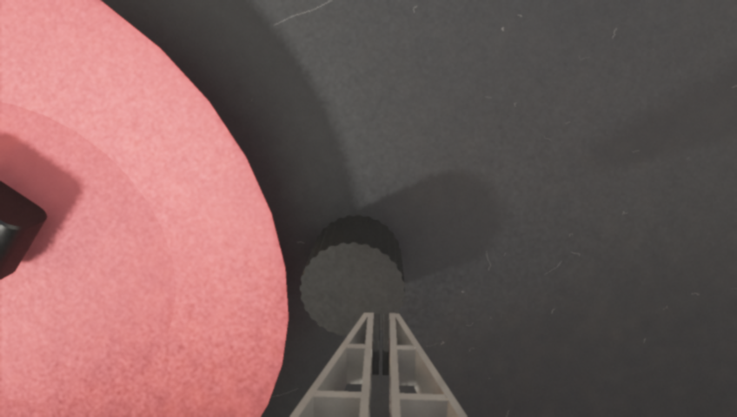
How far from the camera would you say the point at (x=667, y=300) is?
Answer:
Its depth is about 18.3 centimetres.
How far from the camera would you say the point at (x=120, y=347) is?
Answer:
Its depth is about 19.3 centimetres.
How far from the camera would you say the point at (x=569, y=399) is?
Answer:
Its depth is about 19.9 centimetres.
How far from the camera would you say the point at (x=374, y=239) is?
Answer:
Its depth is about 15.5 centimetres.
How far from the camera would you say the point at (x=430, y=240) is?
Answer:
Its depth is about 17.8 centimetres.
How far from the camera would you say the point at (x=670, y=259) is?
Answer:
Its depth is about 17.7 centimetres.
